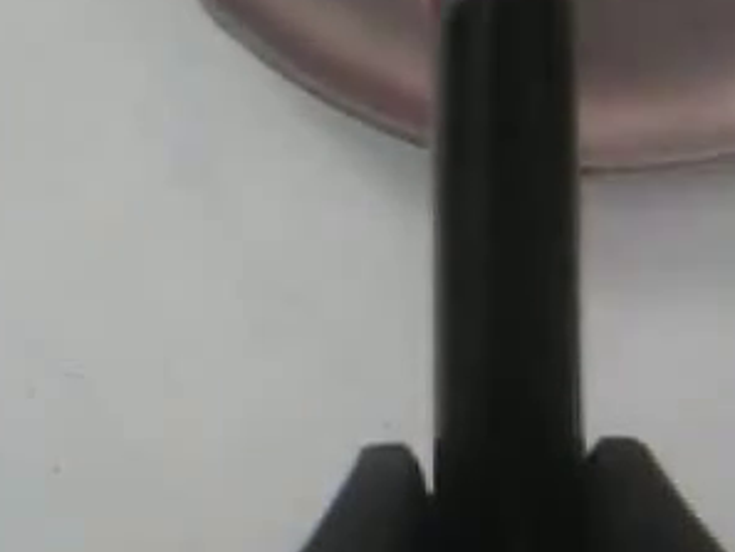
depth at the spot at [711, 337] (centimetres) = 30
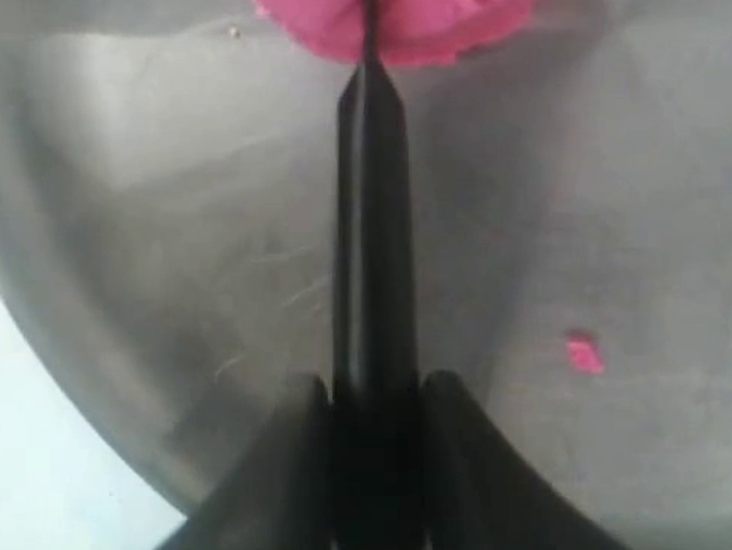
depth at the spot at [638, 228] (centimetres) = 15
